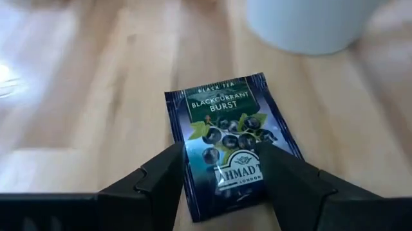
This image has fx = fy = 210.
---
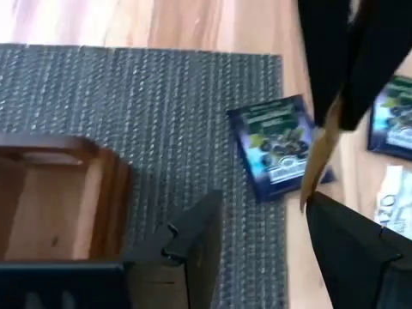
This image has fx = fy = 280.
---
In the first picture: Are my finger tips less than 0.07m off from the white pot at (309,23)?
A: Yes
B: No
B
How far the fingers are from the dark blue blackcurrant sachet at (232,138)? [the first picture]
0.010m.
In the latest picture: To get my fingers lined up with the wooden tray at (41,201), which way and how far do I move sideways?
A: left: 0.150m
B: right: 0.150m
A
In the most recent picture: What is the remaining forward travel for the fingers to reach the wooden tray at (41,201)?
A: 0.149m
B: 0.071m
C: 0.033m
B
